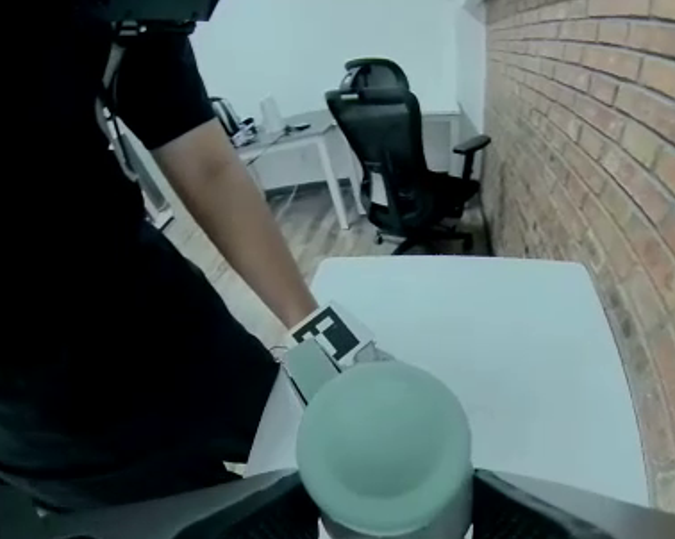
the spot at (x=479, y=480) range from camera - 59 millimetres
the spot at (x=377, y=209) observed depth - 1465 millimetres
the spot at (x=609, y=252) z-depth - 357 millimetres
viewer distance to the spot at (x=484, y=364) - 359 millimetres
the spot at (x=234, y=282) behind the spot at (x=366, y=143) (depth) - 947 millimetres
